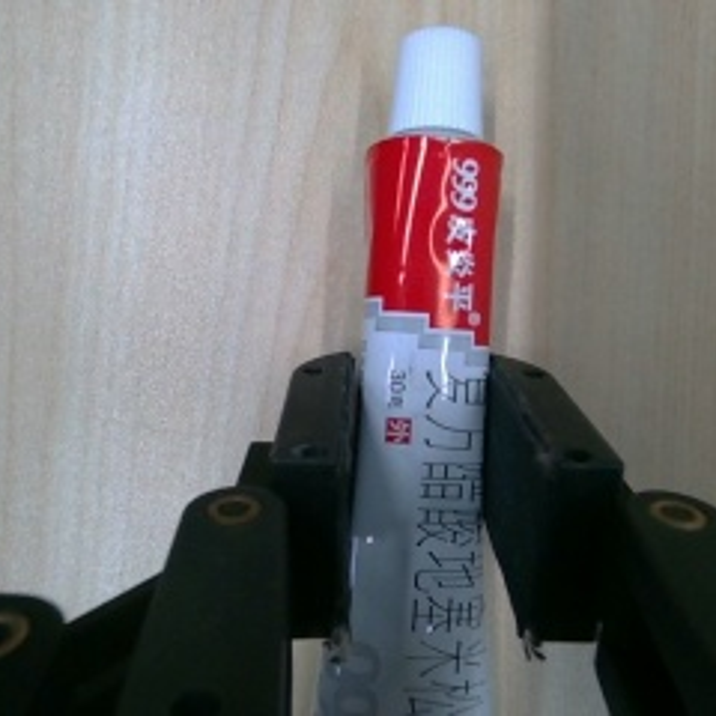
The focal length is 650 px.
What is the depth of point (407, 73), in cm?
8.2
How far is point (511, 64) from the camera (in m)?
0.115
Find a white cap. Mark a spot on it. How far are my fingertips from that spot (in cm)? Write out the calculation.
Where the fingertips would meet: at (402, 395), depth: about 11.2 cm
White cap: at (437, 70), depth: about 8.0 cm
Forward = object depth - fingertip depth = 8.0 - 11.2 = -3.2 cm
Right of the fingertips: about 0.2 cm
Down from the fingertips: about -4.2 cm
Straight-line distance = sqrt(forward^2 + right^2 + down^2) = sqrt((-3.2)^2 + 0.2^2 + (-4.2)^2) = 5.3 cm
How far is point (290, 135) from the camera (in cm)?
11.5
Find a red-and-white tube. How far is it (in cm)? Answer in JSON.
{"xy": [410, 669], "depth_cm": 7.9}
